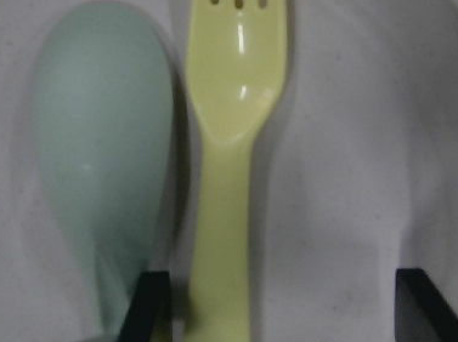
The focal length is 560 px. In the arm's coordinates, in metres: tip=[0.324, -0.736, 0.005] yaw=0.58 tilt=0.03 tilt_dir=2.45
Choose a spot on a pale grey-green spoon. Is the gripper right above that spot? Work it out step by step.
Pale grey-green spoon: pixel (103, 131)
Going straight down, the gripper lands at: (281, 298)
Offset right in the image: about -0.044 m
Offset up in the image: about 0.052 m
Image right, in the arm's axes = (cos(yaw), sin(yaw)) = (cos(0.58), sin(0.58)) = (0.836, 0.548)
Image up, in the arm's axes = (-sin(yaw), cos(yaw)) = (-0.548, 0.836)
Move = offset right * image right + offset up * image up = -0.044 * (0.836, 0.548) + 0.052 * (-0.548, 0.836) = (-0.065, 0.019) m
Target = tip + move = (0.324, -0.736) + (-0.065, 0.019) = (0.259, -0.717) m
Distance to move = sqrt((-0.065)^2 + 0.019^2) = 0.068 m
Lined up (within 0.02 m)? 0.068 >= 0.02, so no
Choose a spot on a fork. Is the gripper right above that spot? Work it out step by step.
Fork: pixel (235, 119)
Going straight down, the gripper lands at: (281, 298)
Offset right in the image: about -0.012 m
Offset up in the image: about 0.053 m
Image right, in the arm's axes = (cos(yaw), sin(yaw)) = (cos(0.58), sin(0.58)) = (0.836, 0.548)
Image up, in the arm's axes = (-sin(yaw), cos(yaw)) = (-0.548, 0.836)
Move = offset right * image right + offset up * image up = -0.012 * (0.836, 0.548) + 0.053 * (-0.548, 0.836) = (-0.039, 0.038) m
Target = tip + move = (0.324, -0.736) + (-0.039, 0.038) = (0.285, -0.698) m
Distance to move = sqrt((-0.039)^2 + 0.038^2) = 0.054 m
Lined up (within 0.02 m)? 0.054 >= 0.02, so no
